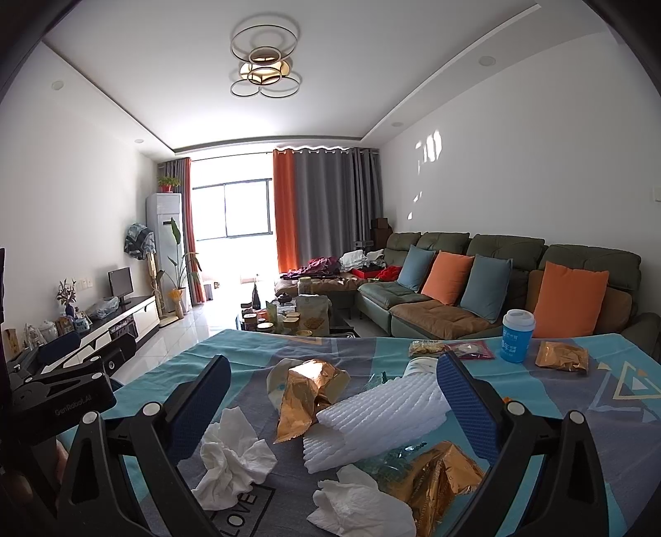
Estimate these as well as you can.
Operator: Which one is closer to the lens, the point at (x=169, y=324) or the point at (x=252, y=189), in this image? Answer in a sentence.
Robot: For the point at (x=169, y=324) versus the point at (x=252, y=189), closer to the camera is the point at (x=169, y=324).
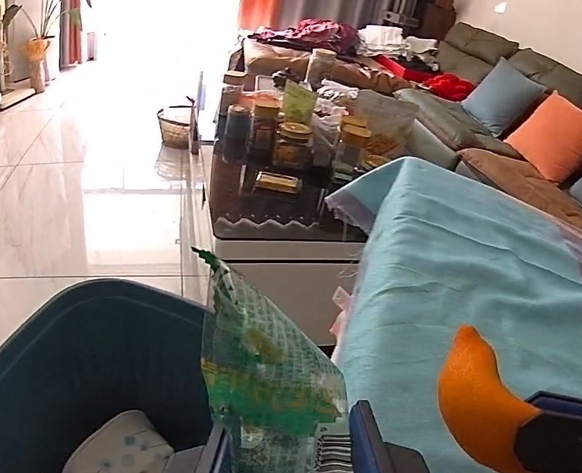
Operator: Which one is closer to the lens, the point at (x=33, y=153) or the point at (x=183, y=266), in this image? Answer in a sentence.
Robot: For the point at (x=33, y=153) versus the point at (x=183, y=266), closer to the camera is the point at (x=183, y=266).
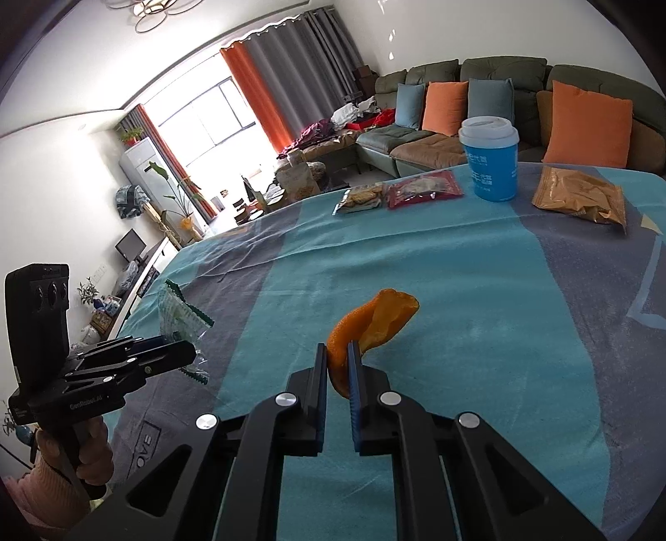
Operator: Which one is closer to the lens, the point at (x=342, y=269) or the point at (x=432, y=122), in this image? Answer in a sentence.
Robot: For the point at (x=342, y=269) versus the point at (x=432, y=122), closer to the camera is the point at (x=342, y=269).
